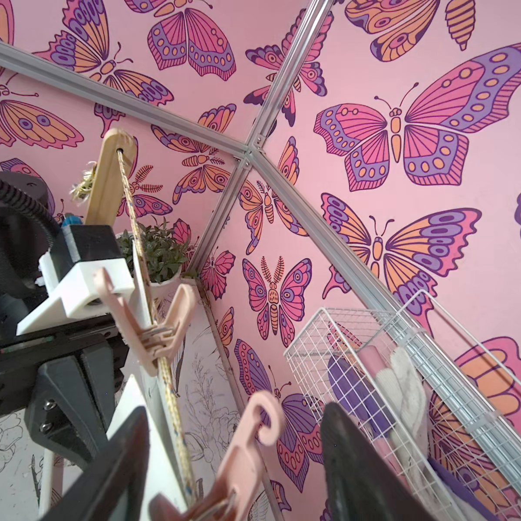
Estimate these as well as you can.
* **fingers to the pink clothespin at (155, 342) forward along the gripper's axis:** 4 centimeters
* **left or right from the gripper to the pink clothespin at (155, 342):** left
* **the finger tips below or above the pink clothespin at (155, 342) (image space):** below
